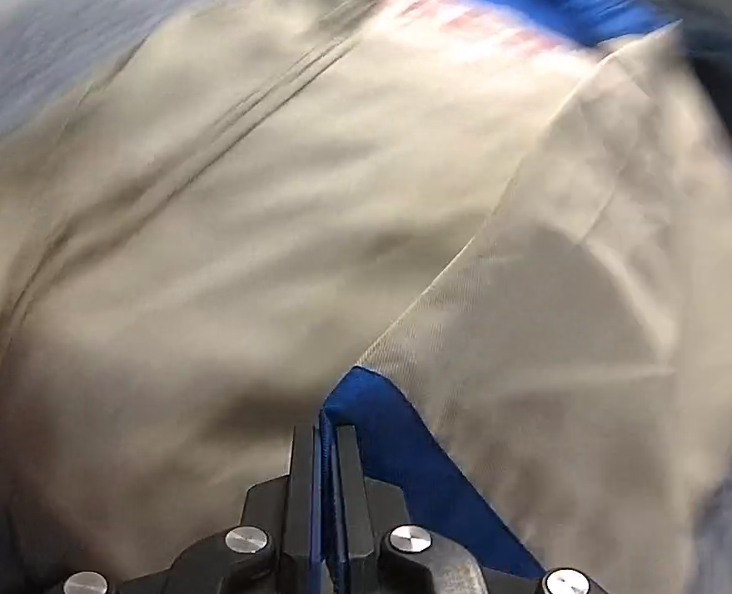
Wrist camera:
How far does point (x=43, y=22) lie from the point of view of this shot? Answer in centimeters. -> 40.9 centimeters or so.
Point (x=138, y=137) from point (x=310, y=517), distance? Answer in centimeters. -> approx 25.8 centimeters
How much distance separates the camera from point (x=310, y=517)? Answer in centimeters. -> Looks like 8.4 centimeters.
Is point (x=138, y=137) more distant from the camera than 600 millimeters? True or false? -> false
